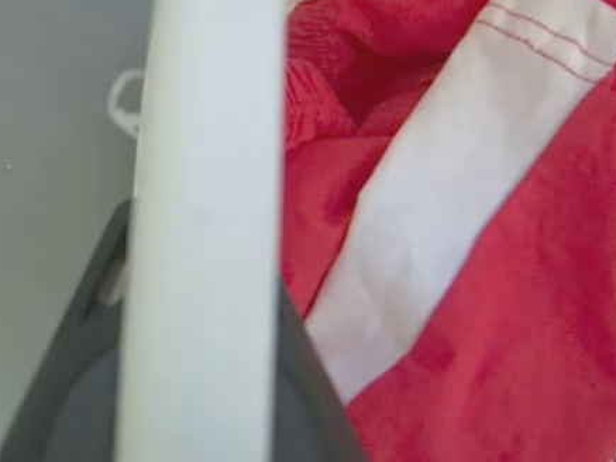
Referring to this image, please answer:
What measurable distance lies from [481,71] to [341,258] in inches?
1.91

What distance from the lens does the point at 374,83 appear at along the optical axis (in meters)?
0.166

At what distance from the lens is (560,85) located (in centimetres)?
14.9

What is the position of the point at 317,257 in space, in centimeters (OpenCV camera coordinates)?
(0.1, 0.5, 14.8)

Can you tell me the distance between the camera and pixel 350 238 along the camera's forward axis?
14.7 centimetres

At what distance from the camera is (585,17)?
0.488ft

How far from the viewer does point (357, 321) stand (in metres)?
0.147

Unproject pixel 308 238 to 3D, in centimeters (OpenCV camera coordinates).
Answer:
(0.0, 0.1, 14.8)

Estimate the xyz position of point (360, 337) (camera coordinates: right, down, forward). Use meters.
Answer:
(0.010, 0.021, 0.147)

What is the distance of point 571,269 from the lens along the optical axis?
0.488 feet

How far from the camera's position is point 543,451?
0.145 metres

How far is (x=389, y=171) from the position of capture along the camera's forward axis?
0.148m

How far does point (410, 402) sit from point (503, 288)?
29mm

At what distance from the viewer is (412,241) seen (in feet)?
0.482

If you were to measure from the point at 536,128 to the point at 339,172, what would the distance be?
0.130ft

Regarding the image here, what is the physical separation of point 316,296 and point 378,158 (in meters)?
0.032
